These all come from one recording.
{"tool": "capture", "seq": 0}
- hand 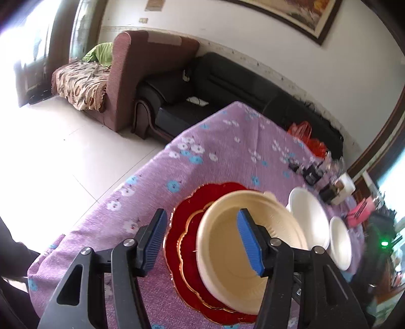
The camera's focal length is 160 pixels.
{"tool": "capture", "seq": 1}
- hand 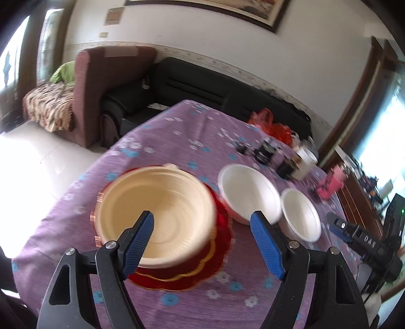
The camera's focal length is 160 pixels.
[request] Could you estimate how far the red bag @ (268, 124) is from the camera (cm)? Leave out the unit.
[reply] 109.4
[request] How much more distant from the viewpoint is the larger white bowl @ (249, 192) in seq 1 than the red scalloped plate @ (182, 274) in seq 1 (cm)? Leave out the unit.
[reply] 18.6
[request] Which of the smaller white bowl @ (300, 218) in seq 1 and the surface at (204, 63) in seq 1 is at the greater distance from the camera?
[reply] surface at (204, 63) in seq 1
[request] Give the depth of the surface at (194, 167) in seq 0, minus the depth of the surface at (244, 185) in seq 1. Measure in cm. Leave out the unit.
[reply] -8.0
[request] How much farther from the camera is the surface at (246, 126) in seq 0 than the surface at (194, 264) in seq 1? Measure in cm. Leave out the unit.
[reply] 30.2
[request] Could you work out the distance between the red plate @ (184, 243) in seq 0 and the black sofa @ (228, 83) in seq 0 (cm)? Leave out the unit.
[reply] 146.7
